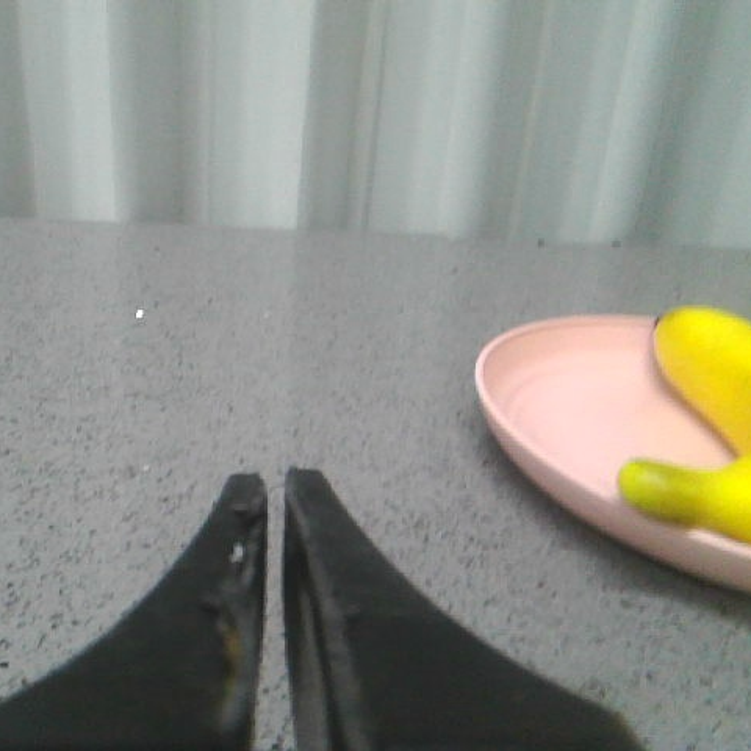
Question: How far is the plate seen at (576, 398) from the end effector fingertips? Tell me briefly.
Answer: 28.5 cm in a straight line.

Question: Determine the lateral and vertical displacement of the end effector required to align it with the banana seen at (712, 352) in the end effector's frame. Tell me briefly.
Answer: Go 19.1 cm right and 4.8 cm down.

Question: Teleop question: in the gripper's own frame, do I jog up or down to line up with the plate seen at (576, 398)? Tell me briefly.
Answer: The gripper should go down.

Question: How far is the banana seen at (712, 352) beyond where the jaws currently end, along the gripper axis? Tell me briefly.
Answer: Around 21.1 cm to go.

